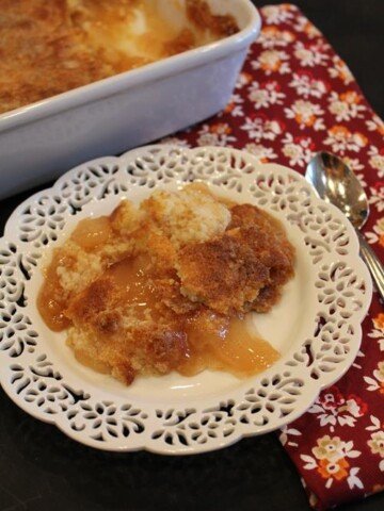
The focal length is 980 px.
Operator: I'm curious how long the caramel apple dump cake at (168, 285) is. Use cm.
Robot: 14
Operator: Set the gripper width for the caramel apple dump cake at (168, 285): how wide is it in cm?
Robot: 10
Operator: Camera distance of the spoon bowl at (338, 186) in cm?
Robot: 61
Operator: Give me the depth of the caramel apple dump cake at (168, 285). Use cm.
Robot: 52
